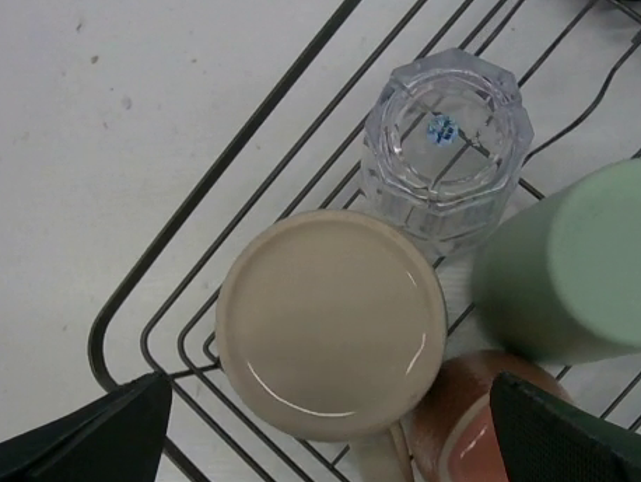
In this wrist-camera image, is the mug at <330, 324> closer to the camera than the dish rack at <617, 86> or farther from it?
Closer.
Taking the mint green tumbler as the reference, is the dish rack at <617, 86> farther or closer from the camera's point of view?
Farther.
Which direction, right or left, would a robot push the dish rack at <617, 86> to get it to the handle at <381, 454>?
Left.
Given that the mint green tumbler won't move, must the handle go left or right to reach it?
Right.
right or left: where does the mug have to go to get to the mint green tumbler?
Right.
The mug wider than 50 mm? (Y/N)
Y.
If you start at the handle and move toward the mug in the picture, do you go down or up?
Up.
